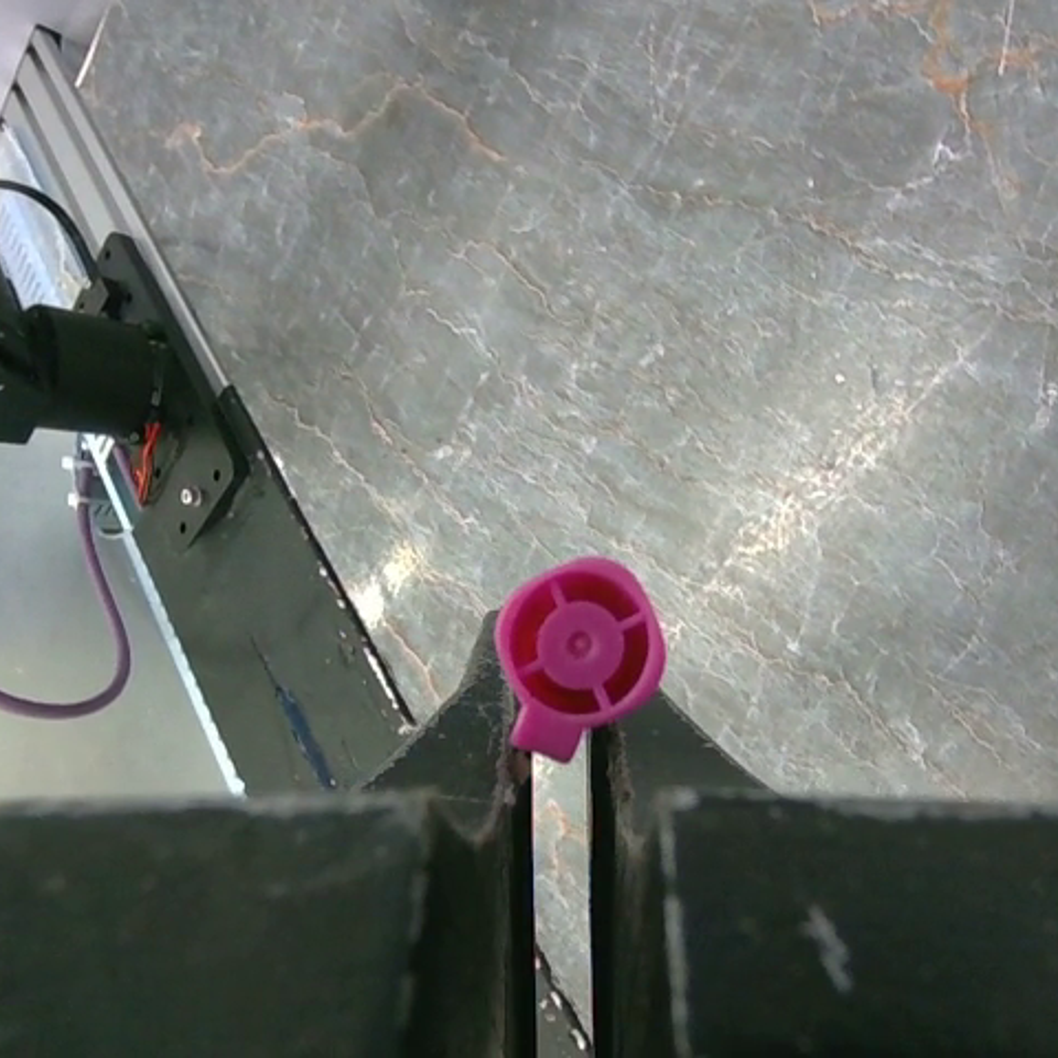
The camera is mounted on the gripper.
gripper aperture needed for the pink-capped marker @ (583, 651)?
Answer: 17mm
